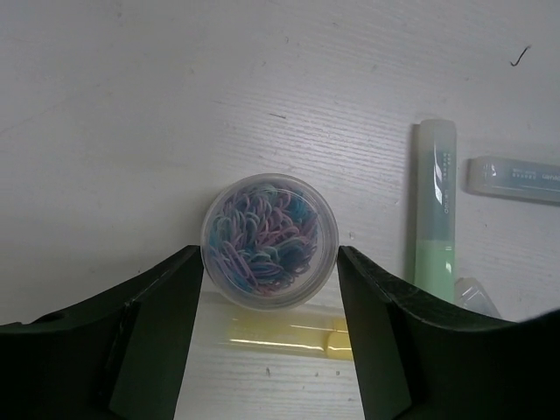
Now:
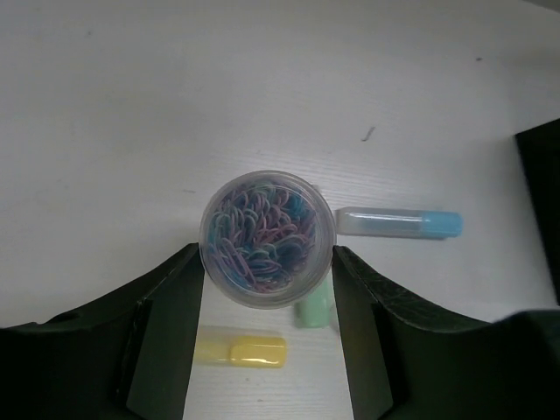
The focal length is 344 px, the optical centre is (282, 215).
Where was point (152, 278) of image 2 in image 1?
on the gripper
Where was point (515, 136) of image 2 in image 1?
out of view
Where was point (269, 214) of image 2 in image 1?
moved
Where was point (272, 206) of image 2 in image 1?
moved
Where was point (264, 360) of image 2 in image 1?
hidden
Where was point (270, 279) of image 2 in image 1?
moved
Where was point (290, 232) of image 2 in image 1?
moved
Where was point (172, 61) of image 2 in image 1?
out of view
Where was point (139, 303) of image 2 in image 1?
on the gripper
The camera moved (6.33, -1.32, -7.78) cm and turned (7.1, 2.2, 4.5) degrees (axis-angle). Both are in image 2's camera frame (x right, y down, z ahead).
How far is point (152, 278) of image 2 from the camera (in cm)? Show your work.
Same point in image 1: it moves with the camera, so can't triangulate
Estimated depth ~ 10.3 cm
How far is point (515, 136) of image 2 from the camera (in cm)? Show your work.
Same point in image 1: out of view, so can't triangulate
Estimated depth ~ 35.8 cm
